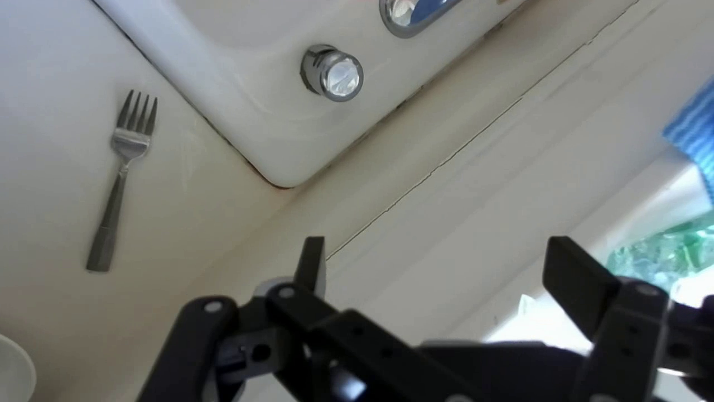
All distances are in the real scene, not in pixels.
If I drew a straight line from pixel (148,284) to pixel (333,183), how long would it be?
=> ~21.1 centimetres
How far is pixel (126,103) from me, looking through this camera?
=> ~33.2 centimetres
Identify whichever of pixel (179,324) and pixel (148,284) lies farther from the camera.
=> pixel (148,284)
Give the range difference of pixel (141,175) relative to pixel (16,20).
=> ~7.8 centimetres
